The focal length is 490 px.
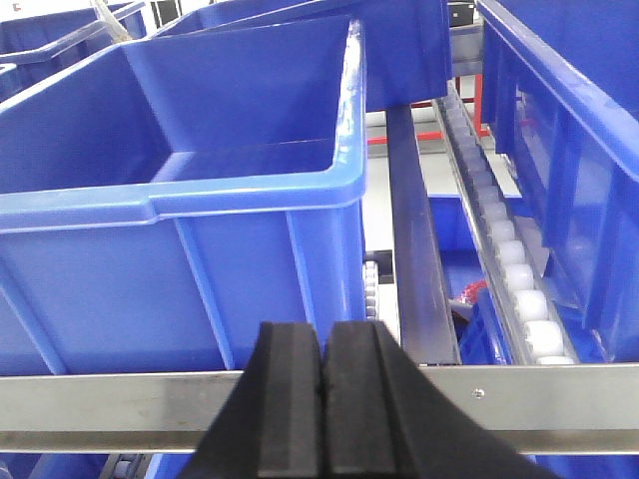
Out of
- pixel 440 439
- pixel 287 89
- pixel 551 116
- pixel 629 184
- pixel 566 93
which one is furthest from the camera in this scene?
pixel 287 89

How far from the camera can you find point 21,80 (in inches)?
27.57

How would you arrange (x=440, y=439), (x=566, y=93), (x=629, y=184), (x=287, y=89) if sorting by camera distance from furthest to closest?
(x=287, y=89) > (x=566, y=93) > (x=629, y=184) > (x=440, y=439)

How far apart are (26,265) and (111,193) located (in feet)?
0.302

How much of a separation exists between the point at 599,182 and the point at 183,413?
0.345m

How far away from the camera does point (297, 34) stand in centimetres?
65.7

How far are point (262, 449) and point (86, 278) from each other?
299 millimetres

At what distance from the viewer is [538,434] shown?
363 millimetres

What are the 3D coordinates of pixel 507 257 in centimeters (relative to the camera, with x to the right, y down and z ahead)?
(17.7, 3.3, 46.3)

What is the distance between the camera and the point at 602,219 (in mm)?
311

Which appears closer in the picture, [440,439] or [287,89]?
[440,439]

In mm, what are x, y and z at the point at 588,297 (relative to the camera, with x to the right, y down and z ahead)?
(186, 52, 342)

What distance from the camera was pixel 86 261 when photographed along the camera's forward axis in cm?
32.3

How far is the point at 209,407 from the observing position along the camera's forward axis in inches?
14.98

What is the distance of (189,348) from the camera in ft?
1.195

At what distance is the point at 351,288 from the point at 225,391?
126mm

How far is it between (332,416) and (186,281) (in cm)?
26.1

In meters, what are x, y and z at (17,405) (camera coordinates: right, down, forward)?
(-0.242, 0.147, 0.397)

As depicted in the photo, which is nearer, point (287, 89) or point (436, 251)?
point (436, 251)

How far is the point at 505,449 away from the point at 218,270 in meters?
0.270

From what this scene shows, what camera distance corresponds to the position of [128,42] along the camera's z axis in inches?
26.90

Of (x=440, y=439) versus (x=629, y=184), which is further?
(x=629, y=184)

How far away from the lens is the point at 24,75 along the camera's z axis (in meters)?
0.723
